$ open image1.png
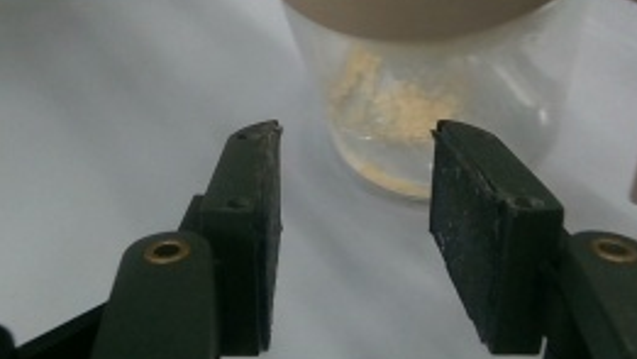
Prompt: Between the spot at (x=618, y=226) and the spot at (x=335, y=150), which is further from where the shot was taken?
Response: The more distant is the spot at (x=335, y=150).

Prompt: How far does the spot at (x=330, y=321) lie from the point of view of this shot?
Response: Estimated at 16 cm.

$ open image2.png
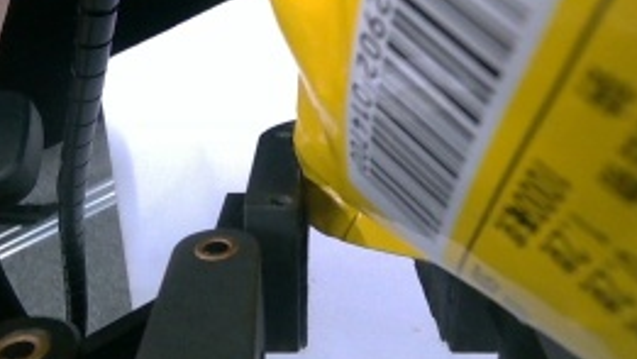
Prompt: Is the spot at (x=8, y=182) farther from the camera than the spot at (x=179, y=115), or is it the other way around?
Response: It would be the spot at (x=179, y=115).

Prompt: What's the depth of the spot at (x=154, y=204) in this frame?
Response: That's 29 cm.

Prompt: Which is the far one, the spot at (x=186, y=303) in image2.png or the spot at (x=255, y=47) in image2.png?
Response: The spot at (x=255, y=47) in image2.png is the farther one.

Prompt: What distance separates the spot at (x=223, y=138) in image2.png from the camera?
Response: I'd say 31 cm.

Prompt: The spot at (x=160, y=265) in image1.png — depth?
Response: About 7 cm.

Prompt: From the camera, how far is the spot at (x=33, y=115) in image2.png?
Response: 28 cm from the camera.

